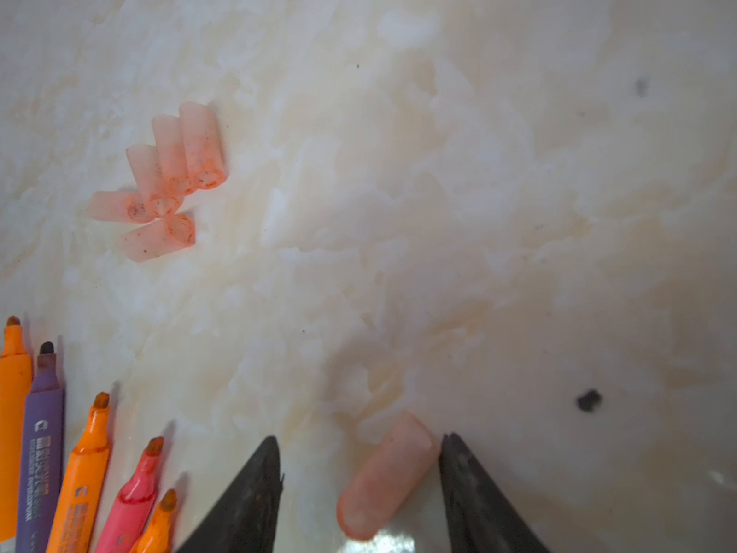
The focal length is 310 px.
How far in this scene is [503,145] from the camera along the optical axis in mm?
104

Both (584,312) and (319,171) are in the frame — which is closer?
(584,312)

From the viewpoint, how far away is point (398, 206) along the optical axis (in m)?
0.115

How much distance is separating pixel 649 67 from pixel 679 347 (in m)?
0.074

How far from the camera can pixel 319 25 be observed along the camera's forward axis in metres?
0.139

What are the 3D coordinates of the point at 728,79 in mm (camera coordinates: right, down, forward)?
(96, -49, 86)

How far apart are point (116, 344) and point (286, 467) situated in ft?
0.392

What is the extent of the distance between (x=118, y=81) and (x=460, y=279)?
0.241m

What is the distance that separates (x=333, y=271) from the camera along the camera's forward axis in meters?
0.121

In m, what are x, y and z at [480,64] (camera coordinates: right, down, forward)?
(0.039, -0.070, 0.110)

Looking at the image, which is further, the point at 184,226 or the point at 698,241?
the point at 184,226

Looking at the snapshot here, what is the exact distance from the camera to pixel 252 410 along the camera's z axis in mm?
127

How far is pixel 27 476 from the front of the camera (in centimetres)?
15.6

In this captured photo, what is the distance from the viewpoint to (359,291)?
4.59 inches

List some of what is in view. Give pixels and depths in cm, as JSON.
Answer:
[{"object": "loose pen caps", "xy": [158, 182], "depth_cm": 15.0}, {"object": "table", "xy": [542, 240], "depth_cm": 9.7}]

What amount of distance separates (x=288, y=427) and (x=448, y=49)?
14.7 cm

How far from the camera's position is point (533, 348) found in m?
0.094

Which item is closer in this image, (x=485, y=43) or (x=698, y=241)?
(x=698, y=241)
